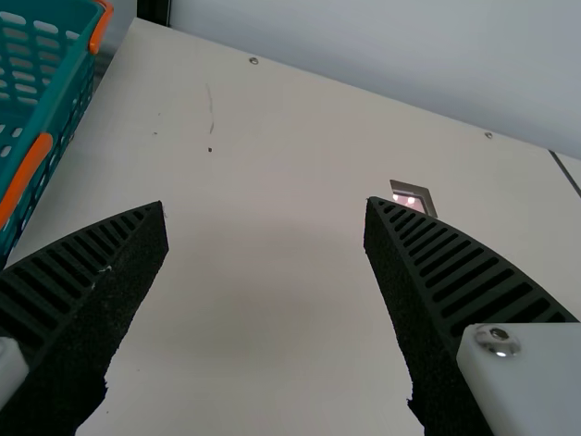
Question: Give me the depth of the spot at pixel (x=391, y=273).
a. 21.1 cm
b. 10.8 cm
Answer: b

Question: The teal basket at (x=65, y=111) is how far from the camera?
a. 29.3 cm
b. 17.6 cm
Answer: a

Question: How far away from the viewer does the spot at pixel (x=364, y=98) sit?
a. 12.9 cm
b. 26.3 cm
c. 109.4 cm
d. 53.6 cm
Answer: d

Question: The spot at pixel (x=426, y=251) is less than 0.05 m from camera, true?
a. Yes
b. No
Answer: b

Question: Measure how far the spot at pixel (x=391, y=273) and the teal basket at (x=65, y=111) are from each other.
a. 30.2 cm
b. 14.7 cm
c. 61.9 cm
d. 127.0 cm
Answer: a

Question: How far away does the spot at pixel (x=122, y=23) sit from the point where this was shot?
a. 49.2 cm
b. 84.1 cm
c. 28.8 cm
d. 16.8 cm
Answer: a

